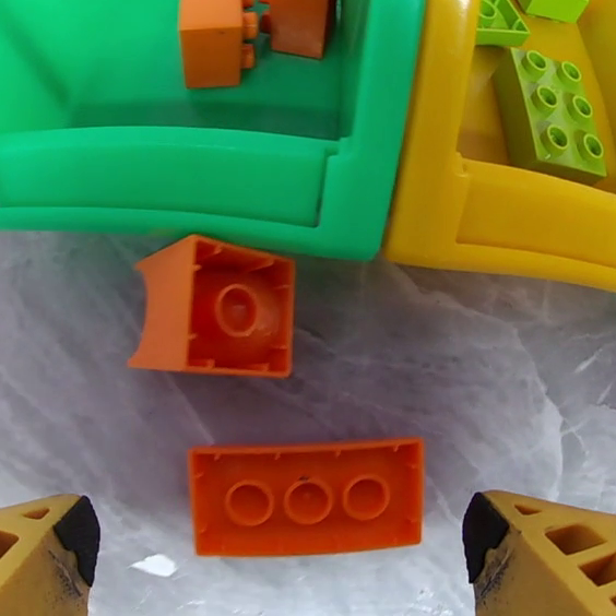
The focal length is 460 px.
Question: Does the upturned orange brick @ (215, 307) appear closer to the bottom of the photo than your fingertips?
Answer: No.

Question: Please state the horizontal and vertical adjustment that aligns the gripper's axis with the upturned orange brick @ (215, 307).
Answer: Left by 1.8cm, up by 3.2cm.

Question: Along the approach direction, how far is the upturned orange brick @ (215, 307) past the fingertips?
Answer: About 3.8cm.

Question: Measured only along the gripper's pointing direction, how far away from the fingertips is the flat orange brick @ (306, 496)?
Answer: About 2.0cm.

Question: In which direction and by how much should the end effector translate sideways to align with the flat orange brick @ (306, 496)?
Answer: Right by 0.4cm.

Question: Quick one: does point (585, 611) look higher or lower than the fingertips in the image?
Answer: Lower.

